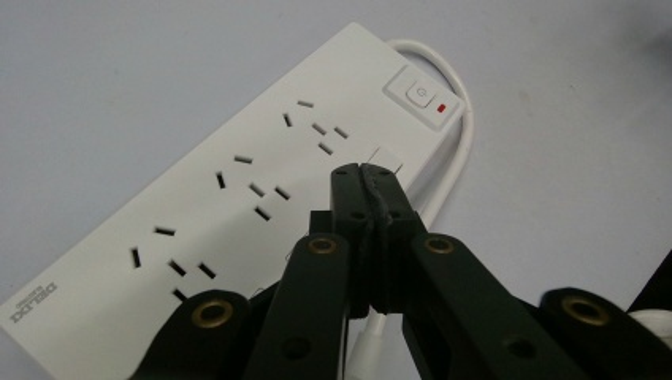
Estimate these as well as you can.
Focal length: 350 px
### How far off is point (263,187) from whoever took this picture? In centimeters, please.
15.1

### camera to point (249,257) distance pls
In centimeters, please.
13.8

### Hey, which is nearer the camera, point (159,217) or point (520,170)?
point (159,217)

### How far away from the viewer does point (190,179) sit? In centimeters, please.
14.6

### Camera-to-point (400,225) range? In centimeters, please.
8.0

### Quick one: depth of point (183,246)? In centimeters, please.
13.4

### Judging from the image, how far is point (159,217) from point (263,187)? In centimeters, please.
4.3

